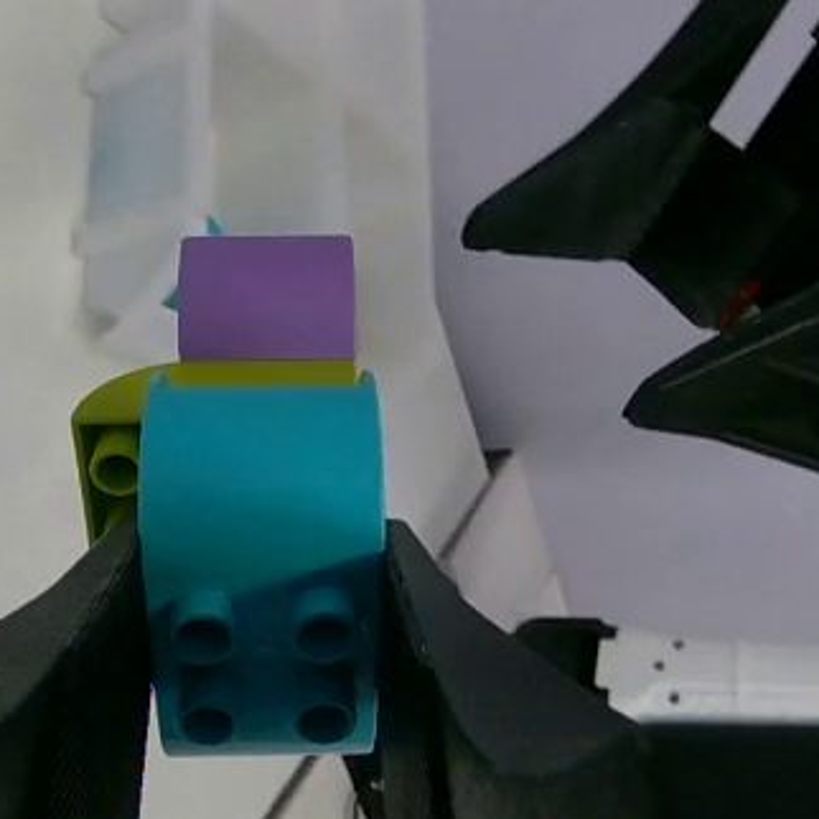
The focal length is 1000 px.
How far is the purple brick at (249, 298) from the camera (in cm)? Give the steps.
Physical size ≈ 3.0 cm
Endpoints: (179, 298), (354, 298)
Apparent size = 354 - 179 = 175 px
Depth = focal length · physical size / apparent size = 1000 · 3.0 / 175 = 17.1 cm
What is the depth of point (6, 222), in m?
0.46
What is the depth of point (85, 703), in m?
0.09
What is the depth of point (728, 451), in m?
0.83
